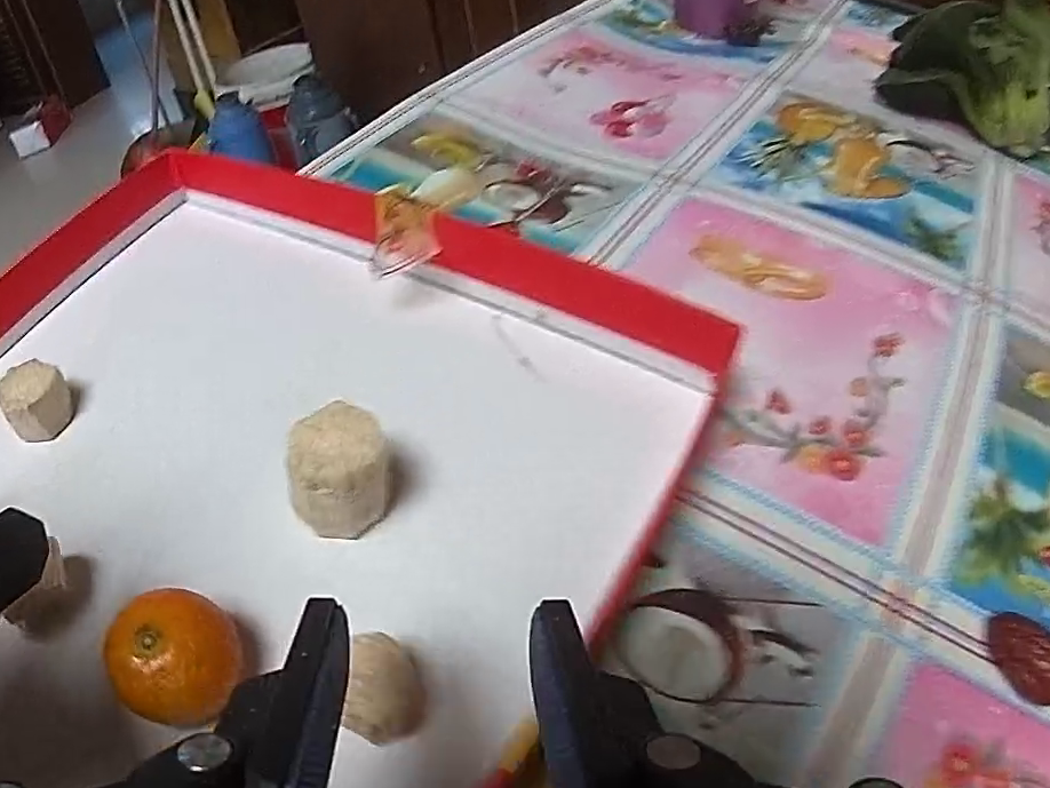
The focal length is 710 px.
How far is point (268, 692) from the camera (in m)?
0.094
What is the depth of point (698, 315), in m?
0.189
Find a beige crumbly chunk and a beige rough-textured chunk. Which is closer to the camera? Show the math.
Beige crumbly chunk: at (386, 702), depth ≈ 14.5 cm
Beige rough-textured chunk: at (334, 450), depth ≈ 17.1 cm
Comparison: 14.5 < 17.1
Closer to the camera: beige crumbly chunk
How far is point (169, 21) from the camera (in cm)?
173.8
